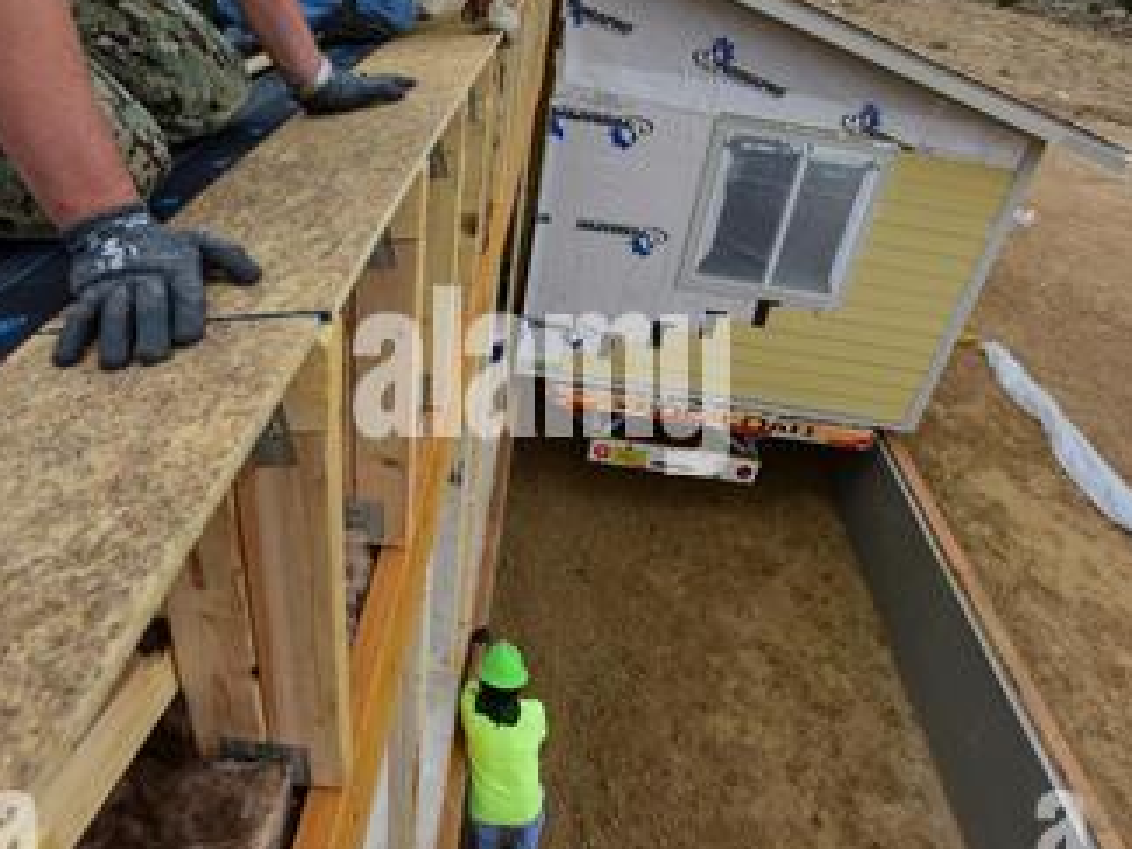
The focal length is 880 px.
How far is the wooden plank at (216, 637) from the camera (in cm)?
131.7
